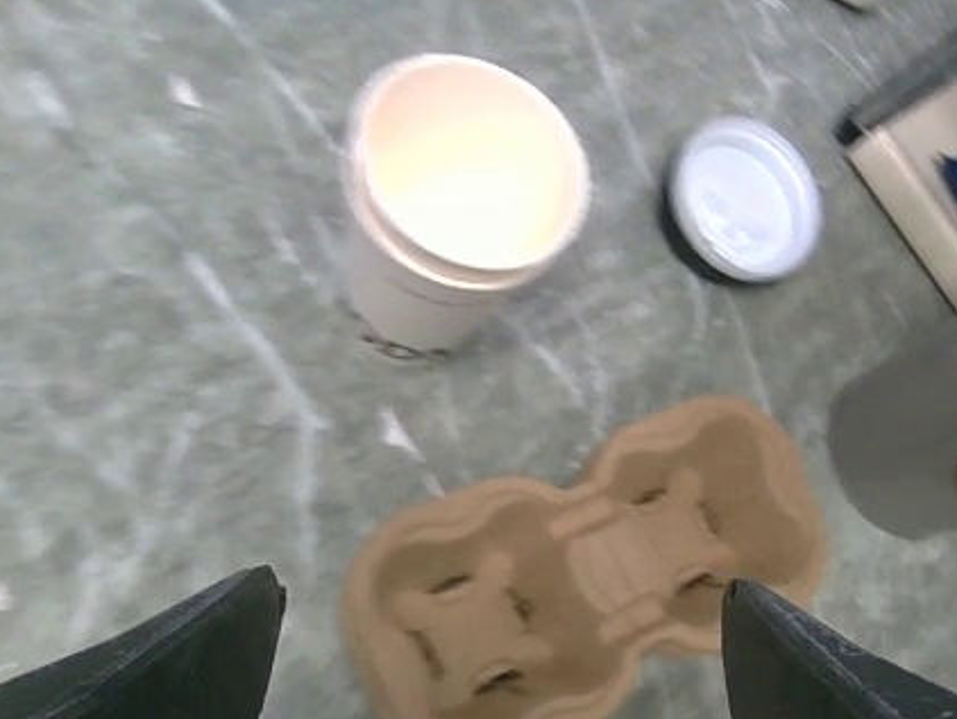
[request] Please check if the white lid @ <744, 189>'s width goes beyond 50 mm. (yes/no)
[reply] yes
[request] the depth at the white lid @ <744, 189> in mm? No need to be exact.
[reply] 507
